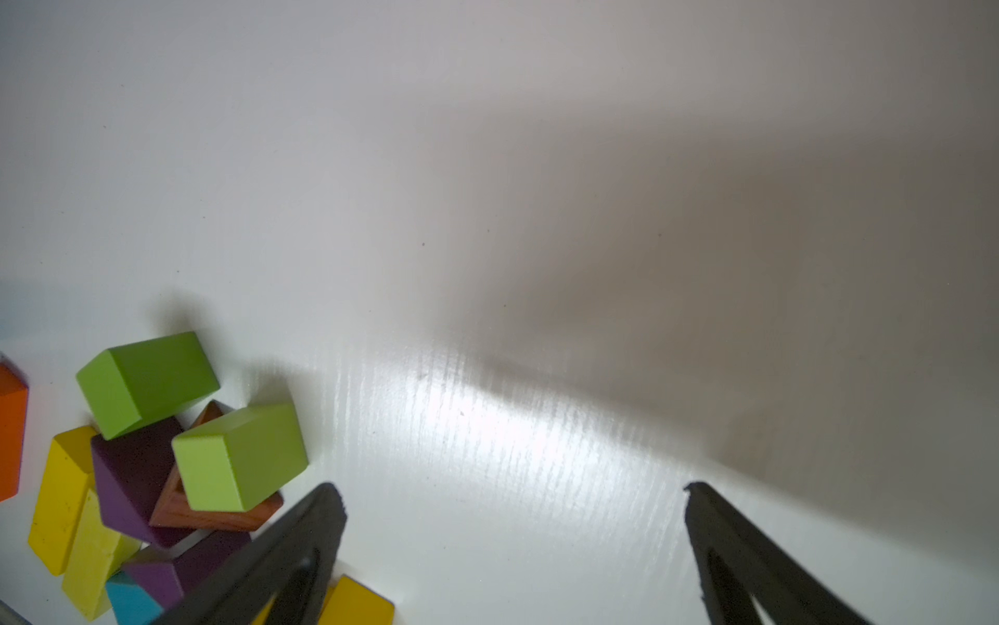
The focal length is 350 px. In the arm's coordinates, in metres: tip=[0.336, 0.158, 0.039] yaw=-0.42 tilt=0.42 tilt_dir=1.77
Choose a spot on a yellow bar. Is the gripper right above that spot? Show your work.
Yellow bar: at (102, 548)
Where the gripper would land: (528, 443)
Error right in the picture ≈ -0.236 m
Error up in the picture ≈ -0.083 m
Picture right, in the arm's axes = (cos(yaw), sin(yaw)) = (cos(-0.42), sin(-0.42)) = (0.913, -0.408)
Picture up, in the arm's axes = (-sin(yaw), cos(yaw)) = (0.408, 0.913)
Move = error right · picture right + error up · picture up = -0.236 · (0.913, -0.408) + (-0.083) · (0.408, 0.913) = (-0.249, 0.021) m
Goal = tip + move = (0.336, 0.158) + (-0.249, 0.021) = (0.087, 0.179) m
Length of the move = √((-0.249)² + 0.021²) = 0.250 m
Lined up (within 0.02 m)? 0.250 ≥ 0.02, so no
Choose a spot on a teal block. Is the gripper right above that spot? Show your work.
Teal block: at (130, 597)
Where the gripper would land: (528, 443)
Error right in the picture ≈ -0.219 m
Error up in the picture ≈ -0.108 m
Picture right, in the arm's axes = (cos(yaw), sin(yaw)) = (cos(-0.42), sin(-0.42)) = (0.913, -0.408)
Picture up, in the arm's axes = (-sin(yaw), cos(yaw)) = (0.408, 0.913)
Move = error right · picture right + error up · picture up = -0.219 · (0.913, -0.408) + (-0.108) · (0.408, 0.913) = (-0.244, -0.009) m
Goal = tip + move = (0.336, 0.158) + (-0.244, -0.009) = (0.092, 0.149) m
Length of the move = √((-0.244)² + (-0.009)²) = 0.244 m
Lined up (within 0.02 m)? 0.244 ≥ 0.02, so no
